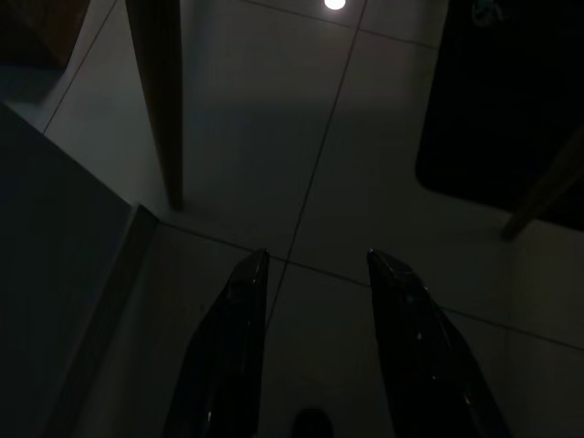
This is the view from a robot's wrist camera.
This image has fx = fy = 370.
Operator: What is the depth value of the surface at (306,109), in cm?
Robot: Roughly 85.2 centimeters.
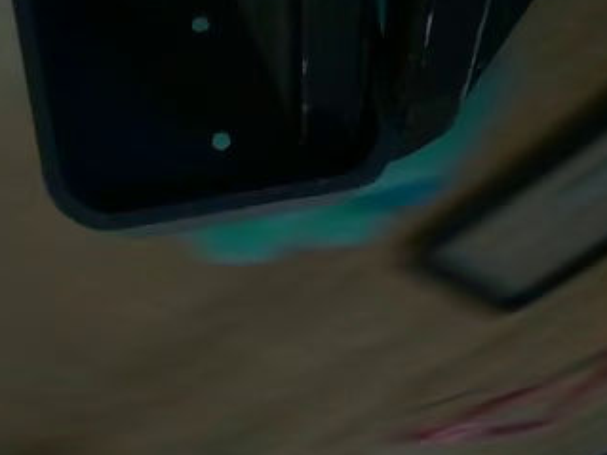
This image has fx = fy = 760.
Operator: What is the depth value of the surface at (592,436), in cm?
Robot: Roughly 40.4 centimeters.
